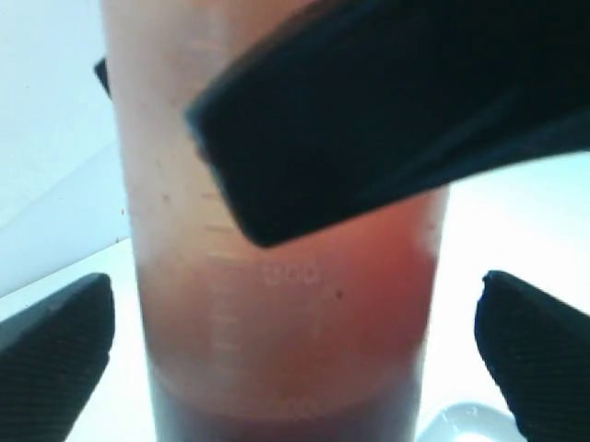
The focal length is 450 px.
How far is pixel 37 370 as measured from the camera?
78 mm

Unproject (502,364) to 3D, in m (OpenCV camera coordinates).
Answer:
(0.043, 0.034, 0.094)

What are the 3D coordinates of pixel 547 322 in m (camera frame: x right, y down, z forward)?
(0.046, 0.022, 0.083)

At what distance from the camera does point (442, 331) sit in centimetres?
34.7

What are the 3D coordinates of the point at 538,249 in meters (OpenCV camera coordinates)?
(0.235, 0.046, 0.438)

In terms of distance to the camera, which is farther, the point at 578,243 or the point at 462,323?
the point at 578,243

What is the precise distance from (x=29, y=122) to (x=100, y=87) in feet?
0.243

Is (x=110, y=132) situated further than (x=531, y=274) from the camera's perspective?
Yes

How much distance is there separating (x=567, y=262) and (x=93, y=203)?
0.472 meters

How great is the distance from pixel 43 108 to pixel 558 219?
0.525 meters

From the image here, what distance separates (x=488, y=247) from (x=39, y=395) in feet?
1.434

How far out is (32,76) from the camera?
40.4cm

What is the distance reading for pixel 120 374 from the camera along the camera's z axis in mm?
336

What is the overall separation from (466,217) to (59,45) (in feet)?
1.448

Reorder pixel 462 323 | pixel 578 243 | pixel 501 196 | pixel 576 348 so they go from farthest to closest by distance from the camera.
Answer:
pixel 501 196 > pixel 578 243 > pixel 462 323 > pixel 576 348

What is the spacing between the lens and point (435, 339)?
340 mm

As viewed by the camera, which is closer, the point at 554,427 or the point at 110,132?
the point at 554,427

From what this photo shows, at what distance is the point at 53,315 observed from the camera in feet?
0.271

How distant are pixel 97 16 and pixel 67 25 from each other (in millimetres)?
30

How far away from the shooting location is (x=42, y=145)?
0.430 meters

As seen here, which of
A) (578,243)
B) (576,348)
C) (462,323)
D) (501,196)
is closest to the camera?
(576,348)

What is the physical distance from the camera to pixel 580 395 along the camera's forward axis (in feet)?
0.247

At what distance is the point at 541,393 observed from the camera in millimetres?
83
